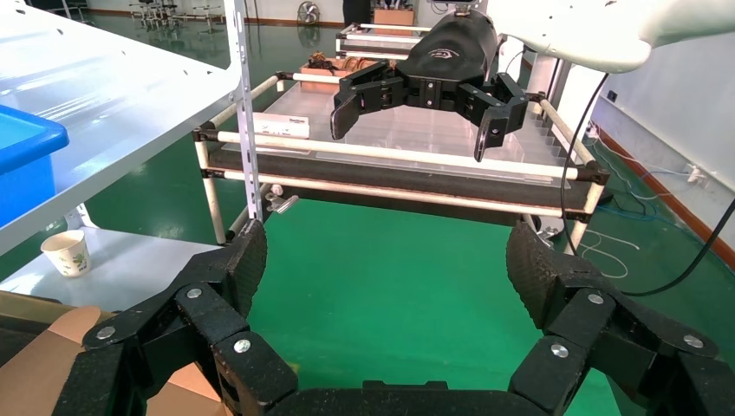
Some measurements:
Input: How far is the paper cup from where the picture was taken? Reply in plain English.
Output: Around 0.767 m.
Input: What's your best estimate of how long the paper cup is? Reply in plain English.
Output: It's about 0.094 m long.
